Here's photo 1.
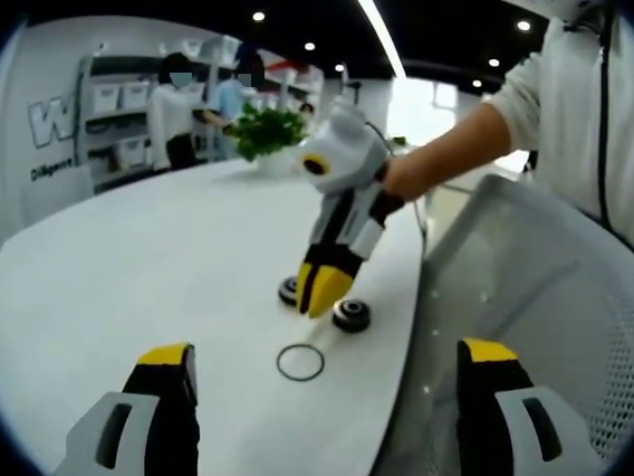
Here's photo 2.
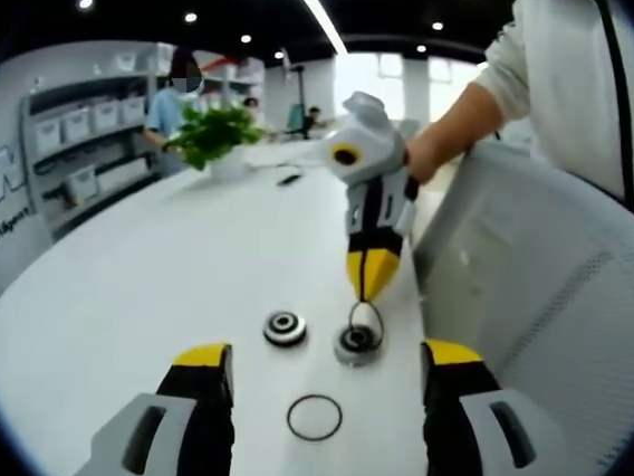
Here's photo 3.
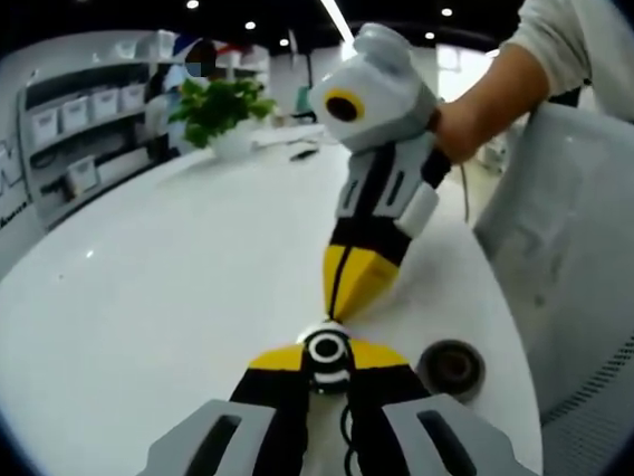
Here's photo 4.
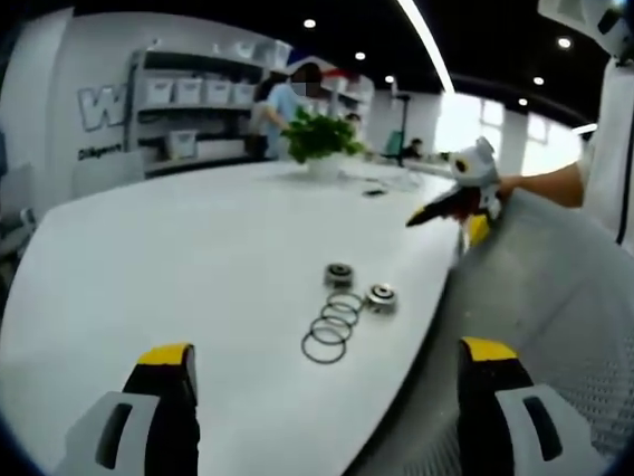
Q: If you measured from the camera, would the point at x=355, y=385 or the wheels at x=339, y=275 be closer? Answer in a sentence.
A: Between the point at x=355, y=385 and the wheels at x=339, y=275, the one more in the foreground is the point at x=355, y=385.
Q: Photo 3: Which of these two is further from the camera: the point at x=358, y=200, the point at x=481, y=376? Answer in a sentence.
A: Of the point at x=358, y=200 and the point at x=481, y=376, the more remote from the camera is the point at x=358, y=200.
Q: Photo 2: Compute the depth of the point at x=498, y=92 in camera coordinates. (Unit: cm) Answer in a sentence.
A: From the look of it, the point at x=498, y=92 is 22.4 cm from the camera.
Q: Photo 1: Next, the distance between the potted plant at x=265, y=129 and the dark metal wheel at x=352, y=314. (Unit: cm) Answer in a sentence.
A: The real-world distance between the potted plant at x=265, y=129 and the dark metal wheel at x=352, y=314 is approximately 79.9 cm.
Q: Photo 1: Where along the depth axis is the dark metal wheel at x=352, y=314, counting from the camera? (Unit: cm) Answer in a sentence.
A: The dark metal wheel at x=352, y=314 has a depth from the camera of 23.6 cm.
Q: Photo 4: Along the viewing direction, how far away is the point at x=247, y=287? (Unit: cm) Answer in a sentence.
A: The point at x=247, y=287 is at a depth of 29.5 cm.
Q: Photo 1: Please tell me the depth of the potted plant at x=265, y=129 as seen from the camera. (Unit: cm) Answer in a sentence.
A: Seen from the camera, the potted plant at x=265, y=129 lies at a depth of 82.2 cm.
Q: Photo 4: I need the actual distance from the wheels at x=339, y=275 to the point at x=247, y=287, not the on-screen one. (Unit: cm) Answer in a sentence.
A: The 3D distance between the wheels at x=339, y=275 and the point at x=247, y=287 comes to 12.1 cm.
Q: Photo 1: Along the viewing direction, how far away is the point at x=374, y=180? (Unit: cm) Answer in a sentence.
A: The depth of the point at x=374, y=180 is 20.9 cm.
